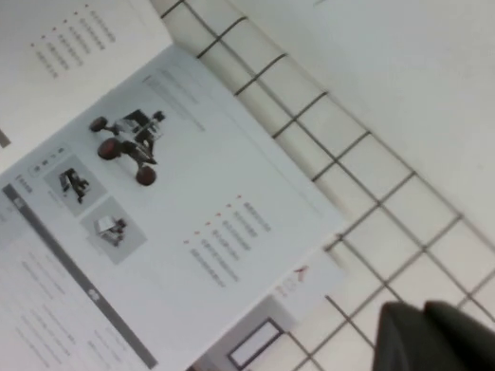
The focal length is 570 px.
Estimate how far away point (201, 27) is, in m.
0.496
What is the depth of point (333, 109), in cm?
48.2
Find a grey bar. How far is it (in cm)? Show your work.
Pixel: (81, 278)
Edge pixels: (4, 187), (153, 366)
Apparent span = √((153 - 4)² + (366 - 187)²) = 233 px
True span ≈ 17.1 cm
Distance = focal length · true span / apparent span = 570 · 17.1 / 233 = 41.8 cm
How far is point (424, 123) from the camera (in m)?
0.410
